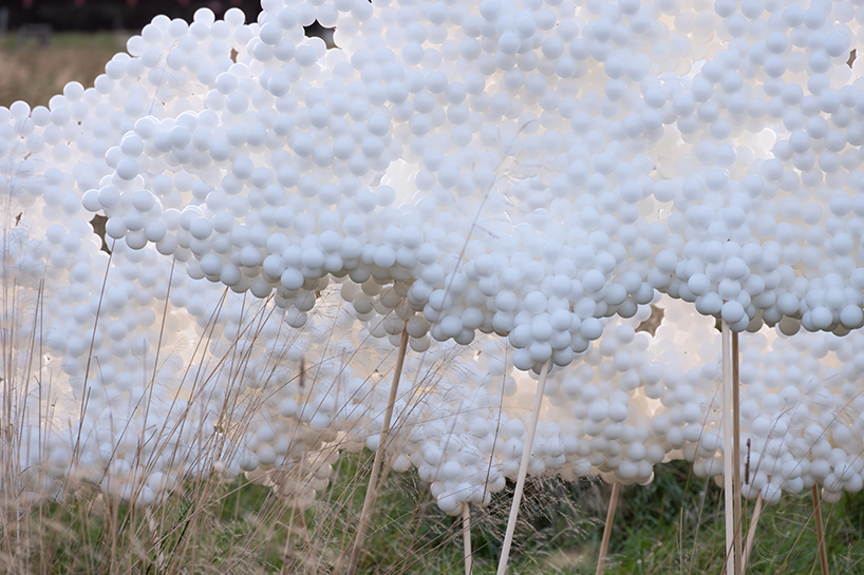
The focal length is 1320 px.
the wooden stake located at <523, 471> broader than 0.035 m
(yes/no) no
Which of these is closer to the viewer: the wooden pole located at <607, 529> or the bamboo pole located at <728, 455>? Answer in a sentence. Between the wooden pole located at <607, 529> and the bamboo pole located at <728, 455>, the one more in the foreground is the bamboo pole.
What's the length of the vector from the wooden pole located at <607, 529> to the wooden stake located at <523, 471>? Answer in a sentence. The estimated distance from the wooden stake located at <523, 471> to the wooden pole located at <607, 529> is 0.51 m.
